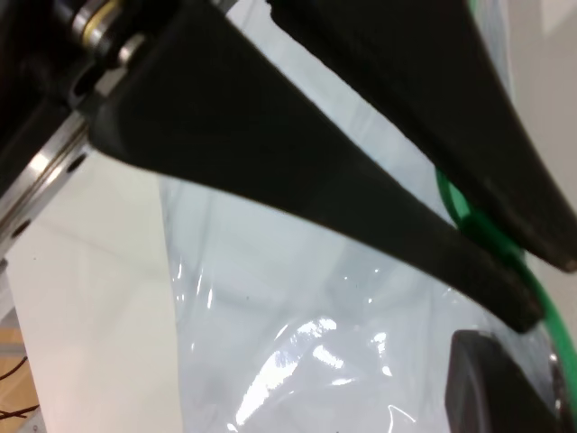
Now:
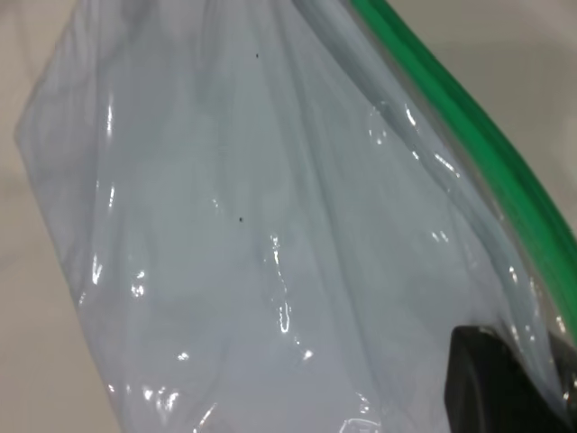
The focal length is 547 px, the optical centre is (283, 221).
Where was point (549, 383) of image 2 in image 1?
on the gripper
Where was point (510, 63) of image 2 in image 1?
out of view
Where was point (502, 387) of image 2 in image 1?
on the gripper
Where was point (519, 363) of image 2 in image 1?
on the gripper
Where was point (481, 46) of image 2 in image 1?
out of view
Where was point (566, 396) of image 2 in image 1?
on the gripper
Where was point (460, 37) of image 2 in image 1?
out of view
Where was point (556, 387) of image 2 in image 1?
on the gripper
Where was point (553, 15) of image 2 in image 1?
out of view
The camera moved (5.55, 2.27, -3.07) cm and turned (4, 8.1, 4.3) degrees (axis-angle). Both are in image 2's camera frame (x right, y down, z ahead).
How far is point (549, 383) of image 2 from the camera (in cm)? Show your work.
Same point in image 1: it moves with the camera, so can't triangulate
Depth by eye ~ 10.0 cm
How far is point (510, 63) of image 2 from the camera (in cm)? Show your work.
Same point in image 1: out of view, so can't triangulate
Depth by eye ~ 20.9 cm
